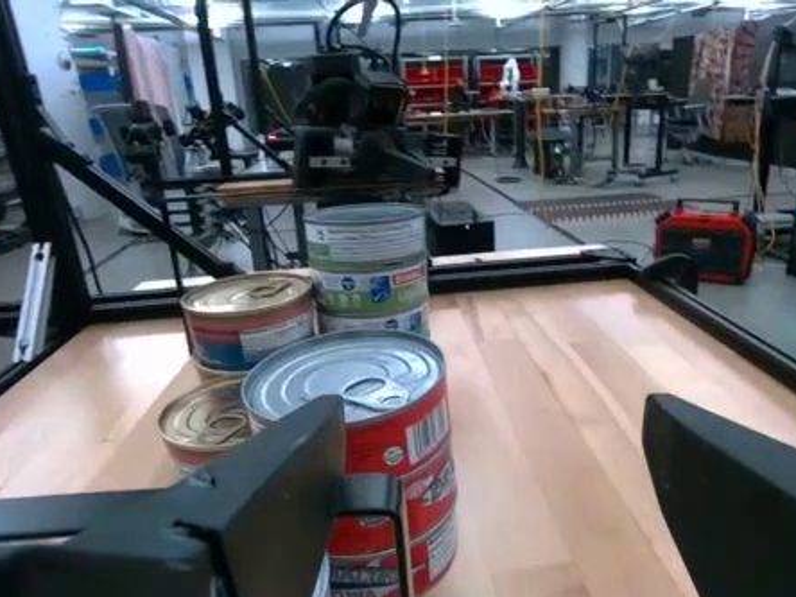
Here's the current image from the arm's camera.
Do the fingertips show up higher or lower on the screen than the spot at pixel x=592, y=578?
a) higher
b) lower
a
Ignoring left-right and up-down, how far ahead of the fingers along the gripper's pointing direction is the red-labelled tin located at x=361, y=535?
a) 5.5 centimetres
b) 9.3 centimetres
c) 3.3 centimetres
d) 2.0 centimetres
b
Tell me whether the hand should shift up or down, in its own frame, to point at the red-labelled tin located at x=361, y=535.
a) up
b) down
b
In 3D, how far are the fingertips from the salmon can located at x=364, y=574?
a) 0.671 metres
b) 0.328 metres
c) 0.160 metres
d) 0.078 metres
c
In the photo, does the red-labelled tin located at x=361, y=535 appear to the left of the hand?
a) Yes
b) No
a
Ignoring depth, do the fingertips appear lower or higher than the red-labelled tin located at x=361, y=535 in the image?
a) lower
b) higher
b
